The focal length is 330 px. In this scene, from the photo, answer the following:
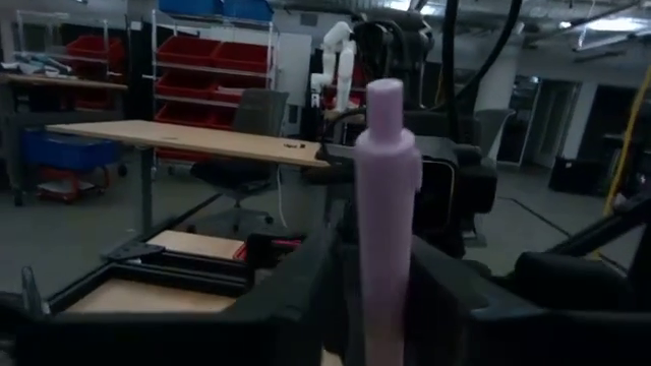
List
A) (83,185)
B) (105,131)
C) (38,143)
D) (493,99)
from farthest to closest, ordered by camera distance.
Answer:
(493,99) > (83,185) > (38,143) > (105,131)

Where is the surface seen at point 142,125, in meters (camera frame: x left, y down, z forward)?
(1.297, -0.422, 2.294)

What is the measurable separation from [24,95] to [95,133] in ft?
6.320

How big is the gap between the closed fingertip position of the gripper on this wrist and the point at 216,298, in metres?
0.420

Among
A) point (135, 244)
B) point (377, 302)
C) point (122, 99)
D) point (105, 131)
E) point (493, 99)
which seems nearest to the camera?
point (377, 302)

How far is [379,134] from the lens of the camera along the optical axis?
0.211ft

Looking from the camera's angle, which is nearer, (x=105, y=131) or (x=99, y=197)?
(x=105, y=131)

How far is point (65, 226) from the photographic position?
93.91 inches

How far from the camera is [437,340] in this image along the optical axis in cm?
7.0

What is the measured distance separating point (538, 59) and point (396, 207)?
5.879 metres

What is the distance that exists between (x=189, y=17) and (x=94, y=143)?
1.660 m

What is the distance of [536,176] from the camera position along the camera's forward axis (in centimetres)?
509.8

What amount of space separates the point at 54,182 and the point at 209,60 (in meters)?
1.789

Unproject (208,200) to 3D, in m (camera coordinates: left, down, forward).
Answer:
(1.166, 0.147, 3.202)

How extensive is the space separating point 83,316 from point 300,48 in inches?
146.64

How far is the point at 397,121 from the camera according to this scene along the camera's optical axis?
0.064 meters

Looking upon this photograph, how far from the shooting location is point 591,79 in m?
4.710

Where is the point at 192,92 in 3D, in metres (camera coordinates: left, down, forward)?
(1.379, -0.958, 3.349)

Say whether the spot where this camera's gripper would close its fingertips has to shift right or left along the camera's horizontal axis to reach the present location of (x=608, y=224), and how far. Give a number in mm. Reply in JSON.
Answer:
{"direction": "right", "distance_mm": 352}

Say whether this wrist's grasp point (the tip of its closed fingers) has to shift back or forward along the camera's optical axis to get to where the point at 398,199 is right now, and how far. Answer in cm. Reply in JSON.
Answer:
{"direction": "back", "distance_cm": 4.1}

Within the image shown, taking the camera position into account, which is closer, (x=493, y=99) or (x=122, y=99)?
(x=122, y=99)

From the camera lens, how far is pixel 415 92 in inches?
13.40

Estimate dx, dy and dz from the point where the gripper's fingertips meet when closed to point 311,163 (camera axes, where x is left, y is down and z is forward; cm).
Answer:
(8.8, -12.9, 150.9)

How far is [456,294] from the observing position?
2.48 inches

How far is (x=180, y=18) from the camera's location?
3.477m

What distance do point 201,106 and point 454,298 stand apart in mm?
3704

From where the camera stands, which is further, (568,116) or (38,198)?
(568,116)
